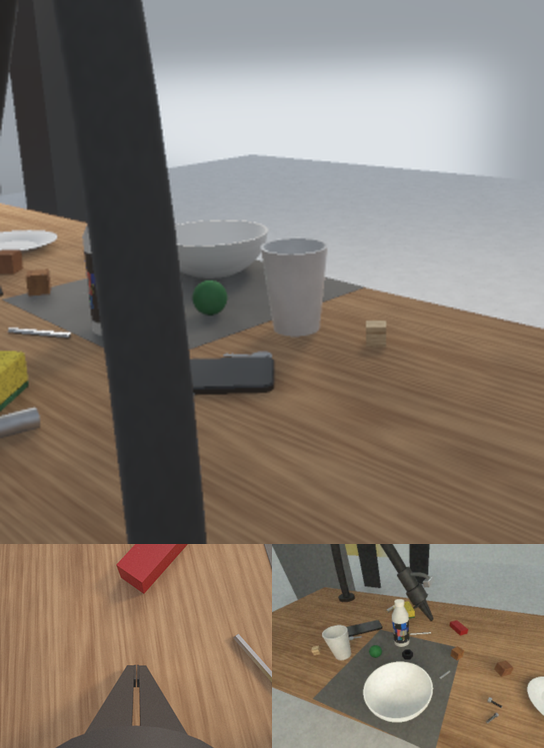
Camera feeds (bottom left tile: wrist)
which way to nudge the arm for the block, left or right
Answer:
From the hand's current position, the block is to the right.
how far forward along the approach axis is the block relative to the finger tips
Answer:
Measured along the approach axis, the fingertips are short of the block by 3.9 centimetres.
